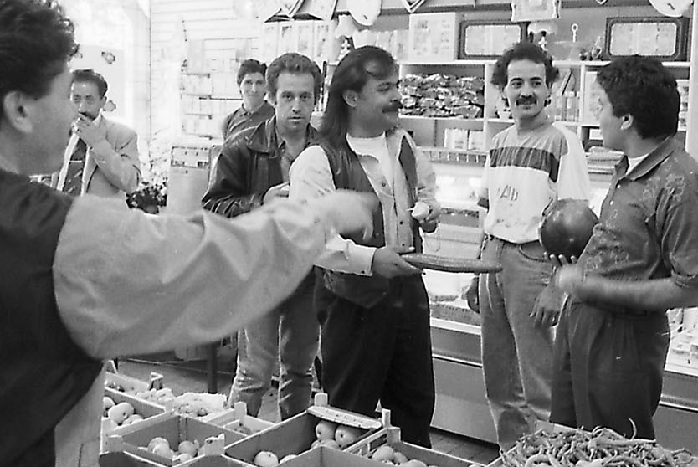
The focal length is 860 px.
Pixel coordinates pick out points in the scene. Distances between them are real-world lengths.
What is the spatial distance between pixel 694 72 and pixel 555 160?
8.99 feet

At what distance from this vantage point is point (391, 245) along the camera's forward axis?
357cm

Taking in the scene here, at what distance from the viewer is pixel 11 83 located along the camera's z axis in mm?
1365

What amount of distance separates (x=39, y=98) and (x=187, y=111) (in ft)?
29.9

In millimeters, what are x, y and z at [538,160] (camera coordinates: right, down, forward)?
(914, -352, 4102)

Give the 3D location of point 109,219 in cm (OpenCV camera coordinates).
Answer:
(-35, -2, 130)

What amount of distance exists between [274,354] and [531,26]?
376 cm

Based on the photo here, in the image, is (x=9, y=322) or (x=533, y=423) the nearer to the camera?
(x=9, y=322)

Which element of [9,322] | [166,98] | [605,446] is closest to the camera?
[9,322]

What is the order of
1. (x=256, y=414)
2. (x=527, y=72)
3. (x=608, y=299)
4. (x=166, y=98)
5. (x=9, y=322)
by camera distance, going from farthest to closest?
(x=166, y=98)
(x=256, y=414)
(x=527, y=72)
(x=608, y=299)
(x=9, y=322)

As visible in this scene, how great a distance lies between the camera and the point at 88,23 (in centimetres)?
1025

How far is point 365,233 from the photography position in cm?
329

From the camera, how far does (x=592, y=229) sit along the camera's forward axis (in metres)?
3.27

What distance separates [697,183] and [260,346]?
273 cm

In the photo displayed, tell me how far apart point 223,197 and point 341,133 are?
1.14 metres

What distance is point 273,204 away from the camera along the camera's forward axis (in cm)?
141

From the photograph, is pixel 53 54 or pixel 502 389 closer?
pixel 53 54

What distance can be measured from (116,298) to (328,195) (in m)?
0.38

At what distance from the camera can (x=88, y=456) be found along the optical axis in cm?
144

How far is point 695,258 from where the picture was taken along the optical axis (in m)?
2.87

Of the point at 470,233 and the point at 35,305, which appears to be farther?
the point at 470,233

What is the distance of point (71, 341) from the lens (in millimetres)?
1306

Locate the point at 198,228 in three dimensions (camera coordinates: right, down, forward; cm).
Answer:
(-23, -1, 135)
